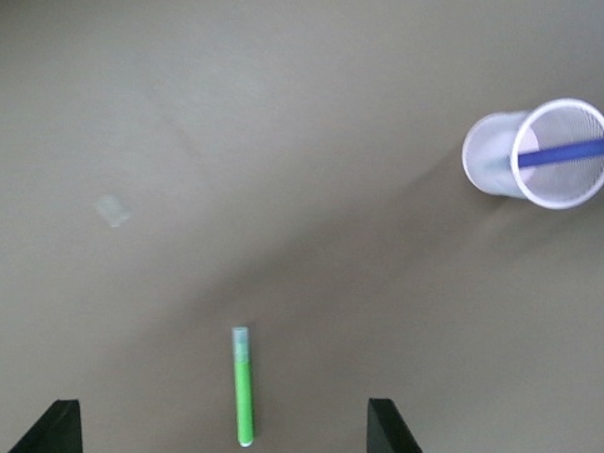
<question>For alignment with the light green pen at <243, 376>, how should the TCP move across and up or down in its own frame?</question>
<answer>0.004 m to the left and 0.124 m down</answer>
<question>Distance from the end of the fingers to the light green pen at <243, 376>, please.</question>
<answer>0.354 m</answer>
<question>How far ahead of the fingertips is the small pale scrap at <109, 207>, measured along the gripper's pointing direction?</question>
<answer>0.322 m</answer>
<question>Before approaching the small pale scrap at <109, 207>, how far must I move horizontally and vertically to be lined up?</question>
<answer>0.136 m to the left and 0.053 m up</answer>
